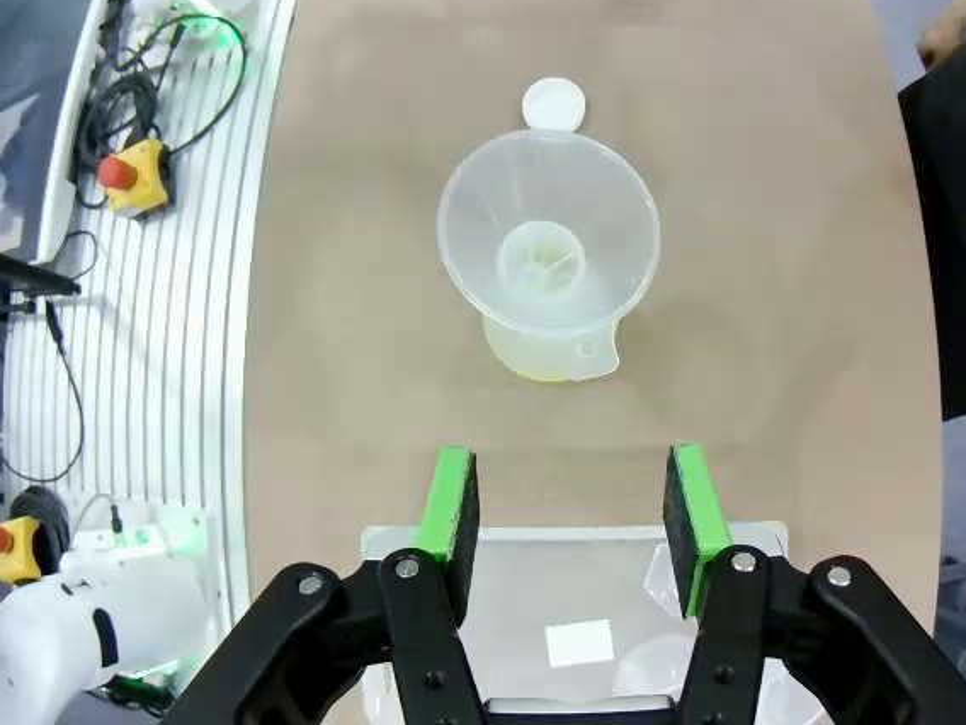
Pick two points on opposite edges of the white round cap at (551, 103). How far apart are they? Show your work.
True span ≈ 5.4 cm
Edges: (522, 103), (585, 103)
Apparent span = 585 - 522 = 63 px
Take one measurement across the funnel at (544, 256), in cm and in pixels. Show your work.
True span ≈ 9.3 cm
Edges: (443, 256), (657, 256)
Apparent span = 657 - 443 = 214 px
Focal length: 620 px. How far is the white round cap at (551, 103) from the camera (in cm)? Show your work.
Depth = focal length × true span / apparent span = 620 × 5.4 / 63 = 53.1 cm
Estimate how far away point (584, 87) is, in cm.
51.3
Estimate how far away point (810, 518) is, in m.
0.449
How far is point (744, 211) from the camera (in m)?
0.490
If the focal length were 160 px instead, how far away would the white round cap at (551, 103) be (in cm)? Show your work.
Depth = focal length × true span / apparent span = 160 × 5.4 / 63 = 13.7 cm
